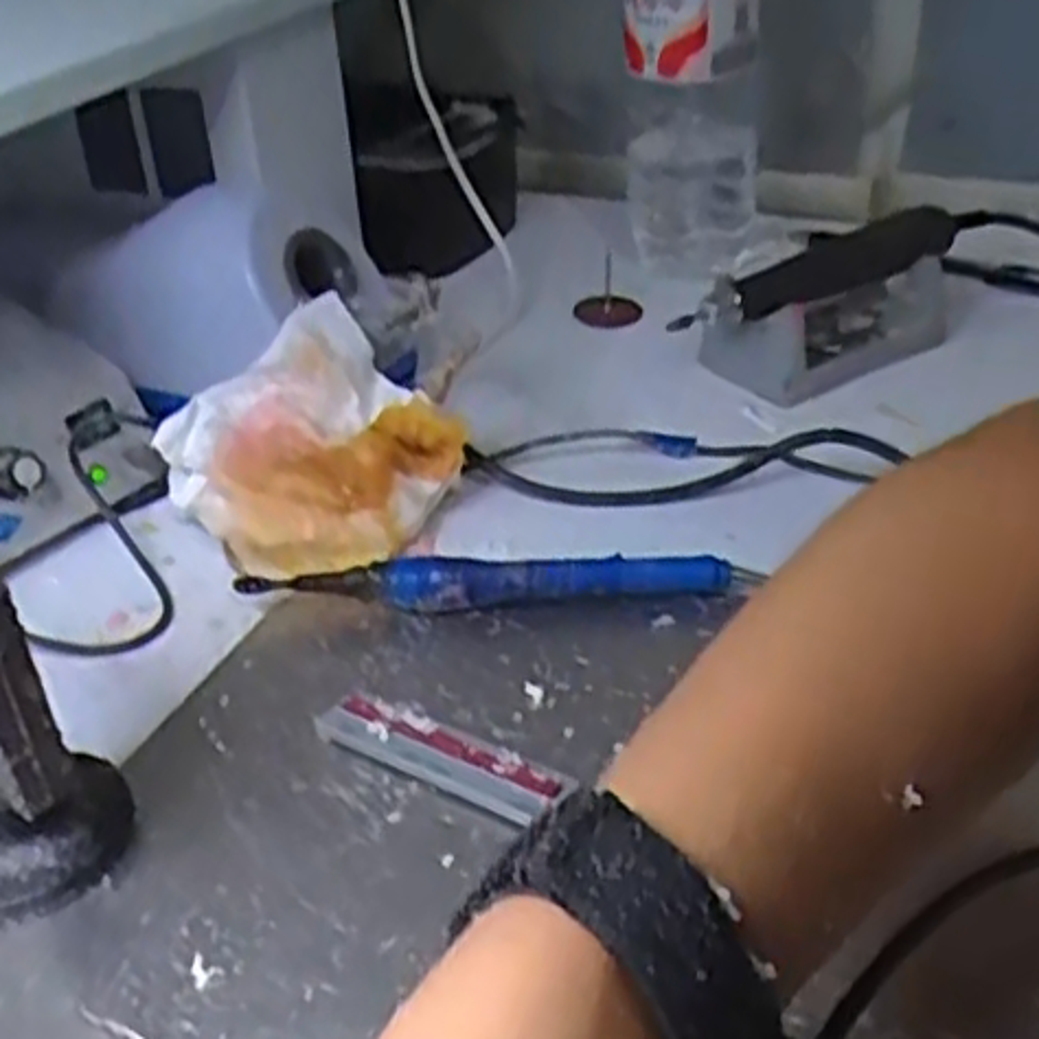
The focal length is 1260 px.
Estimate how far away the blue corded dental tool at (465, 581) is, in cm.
44.5
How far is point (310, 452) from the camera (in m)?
0.458
